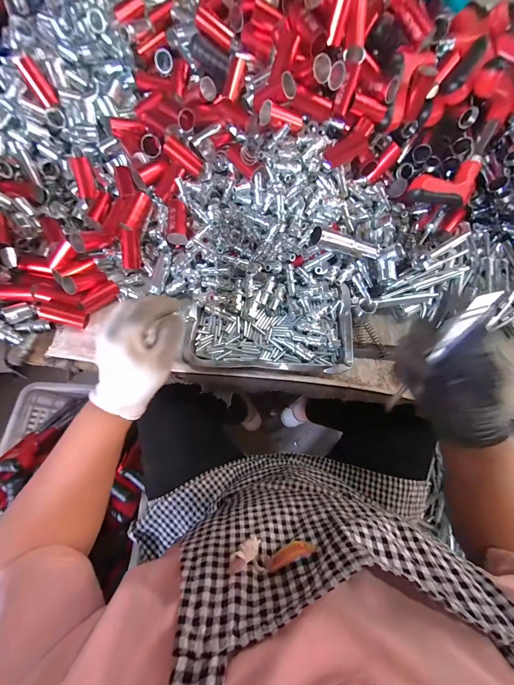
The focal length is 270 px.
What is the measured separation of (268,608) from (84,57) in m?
0.817

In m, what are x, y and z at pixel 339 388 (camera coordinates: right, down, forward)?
(0.128, 0.071, 0.422)

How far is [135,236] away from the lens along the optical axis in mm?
452

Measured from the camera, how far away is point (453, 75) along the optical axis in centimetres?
43.5

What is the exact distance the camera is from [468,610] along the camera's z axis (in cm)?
18.1

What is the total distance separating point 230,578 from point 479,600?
0.577ft

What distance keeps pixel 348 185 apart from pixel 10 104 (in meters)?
0.601

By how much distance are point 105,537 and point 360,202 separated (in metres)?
0.824

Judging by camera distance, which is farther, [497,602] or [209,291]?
[209,291]

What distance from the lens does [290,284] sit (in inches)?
17.82

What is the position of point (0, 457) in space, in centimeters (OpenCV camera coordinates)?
(-62.4, 27.9, 66.1)

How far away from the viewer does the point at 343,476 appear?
20.69 inches

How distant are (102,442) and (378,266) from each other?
474 millimetres

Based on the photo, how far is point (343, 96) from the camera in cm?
41.9

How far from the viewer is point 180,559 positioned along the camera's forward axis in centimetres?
22.9

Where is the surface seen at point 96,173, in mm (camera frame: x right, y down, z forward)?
(-296, -312, 502)

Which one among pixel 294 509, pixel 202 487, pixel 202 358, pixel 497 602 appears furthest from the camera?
pixel 202 487

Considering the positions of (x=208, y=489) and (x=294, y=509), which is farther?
(x=208, y=489)

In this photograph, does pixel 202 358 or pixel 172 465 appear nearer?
pixel 202 358

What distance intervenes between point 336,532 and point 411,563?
5.5 cm

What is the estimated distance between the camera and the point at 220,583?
0.656ft

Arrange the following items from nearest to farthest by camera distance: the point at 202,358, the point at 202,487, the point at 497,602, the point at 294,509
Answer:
1. the point at 497,602
2. the point at 294,509
3. the point at 202,358
4. the point at 202,487

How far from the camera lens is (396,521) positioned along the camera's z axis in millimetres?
256
